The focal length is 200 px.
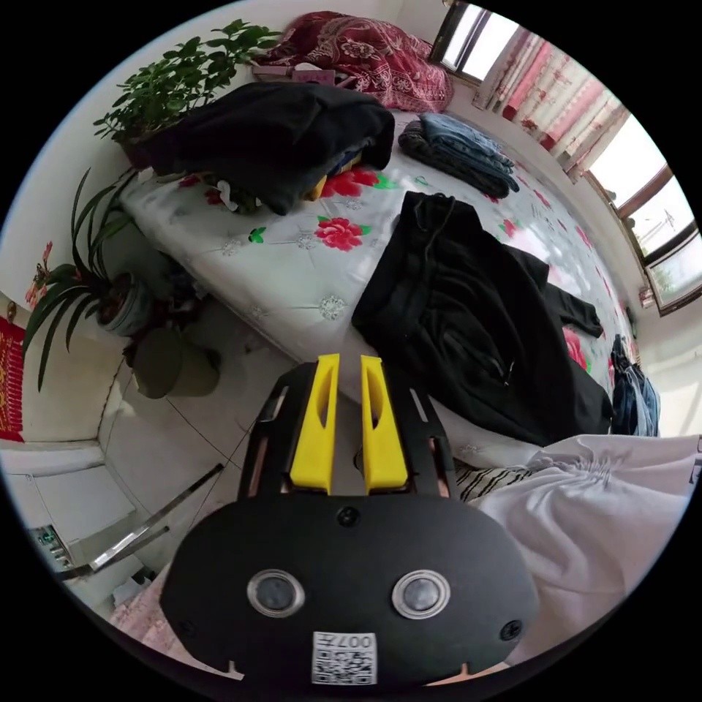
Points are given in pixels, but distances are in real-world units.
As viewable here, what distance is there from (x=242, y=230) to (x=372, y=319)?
0.345m

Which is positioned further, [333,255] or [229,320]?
[229,320]

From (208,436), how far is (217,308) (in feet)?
2.934

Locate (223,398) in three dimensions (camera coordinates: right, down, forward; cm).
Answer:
(-87.1, 26.3, 116.7)

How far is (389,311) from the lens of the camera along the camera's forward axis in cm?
33.4

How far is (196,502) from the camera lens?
948 mm

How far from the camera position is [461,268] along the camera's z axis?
1.227 ft

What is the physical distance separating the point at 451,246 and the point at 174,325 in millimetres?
1641

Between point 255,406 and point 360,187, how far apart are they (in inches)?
49.46

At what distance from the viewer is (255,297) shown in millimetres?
347

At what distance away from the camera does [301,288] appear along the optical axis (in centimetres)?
34.8

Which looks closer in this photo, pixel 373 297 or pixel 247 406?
pixel 373 297

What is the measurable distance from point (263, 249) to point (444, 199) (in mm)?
412

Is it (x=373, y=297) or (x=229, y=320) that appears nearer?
(x=373, y=297)

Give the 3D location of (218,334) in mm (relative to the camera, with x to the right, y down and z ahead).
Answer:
(-958, -163, 1234)

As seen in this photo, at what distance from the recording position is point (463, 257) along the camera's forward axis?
37.3 centimetres

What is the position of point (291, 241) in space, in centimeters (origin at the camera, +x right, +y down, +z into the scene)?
(-13.1, -23.5, 36.5)

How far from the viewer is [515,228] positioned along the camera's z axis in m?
0.558

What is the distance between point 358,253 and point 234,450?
1339 mm

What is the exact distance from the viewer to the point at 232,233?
348mm

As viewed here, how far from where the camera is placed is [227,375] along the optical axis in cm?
120.1
